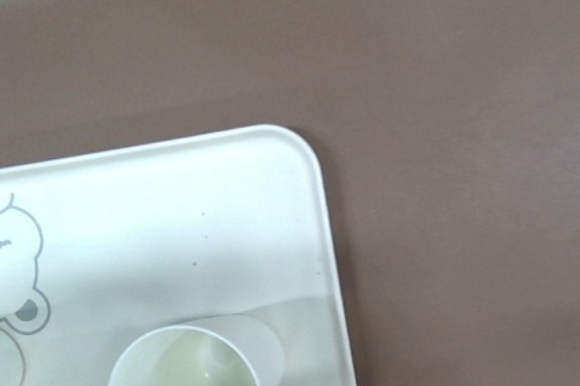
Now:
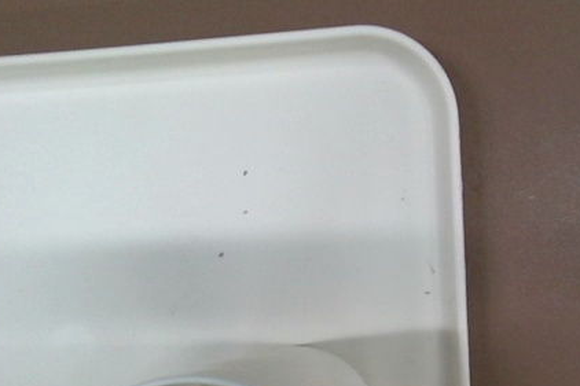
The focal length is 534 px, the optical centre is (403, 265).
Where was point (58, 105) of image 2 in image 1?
[83, 184]
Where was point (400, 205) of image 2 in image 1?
[296, 224]
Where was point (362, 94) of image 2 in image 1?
[266, 161]
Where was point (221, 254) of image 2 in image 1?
[195, 263]
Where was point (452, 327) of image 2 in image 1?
[332, 292]
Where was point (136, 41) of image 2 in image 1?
[127, 140]
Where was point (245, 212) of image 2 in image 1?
[205, 237]
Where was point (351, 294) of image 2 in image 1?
[273, 279]
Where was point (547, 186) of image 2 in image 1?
[381, 204]
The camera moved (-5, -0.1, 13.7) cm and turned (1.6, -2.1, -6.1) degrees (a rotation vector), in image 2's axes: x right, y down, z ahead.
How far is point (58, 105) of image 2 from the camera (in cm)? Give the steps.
Same point in image 1: (83, 184)
Lens distortion: small
Corrected for the turn = (83, 184) rotated by (-1.6, 2.1, 6.1) degrees = (120, 169)
Shift in y = 169 - 105 = 64 px
Pixels from centre = 169 - 265 = -96 px
Depth = (focal length * move down - pixels from centre * move ahead) / shift = (534 * (-0.1) - (-96) * 13.7) / 64 = (-53.4 - (-1315.2)) / 64 = 1261.8 / 64 = 19.7 cm
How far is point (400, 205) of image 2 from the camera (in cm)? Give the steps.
Same point in image 1: (296, 224)
Lens distortion: small
Corrected for the turn = (296, 224) rotated by (-1.6, 2.1, 6.1) degrees = (320, 229)
Shift in x = 320 - 400 = -80 px
Pixels from centre = 320 - 403 = -83 px
Depth = (focal length * move right - pixels from centre * move ahead) / shift = (534 * (-5) - (-83) * 13.7) / (-80) = (-2670 - (-1137.1)) / (-80) = -1532.9 / (-80) = 19.2 cm
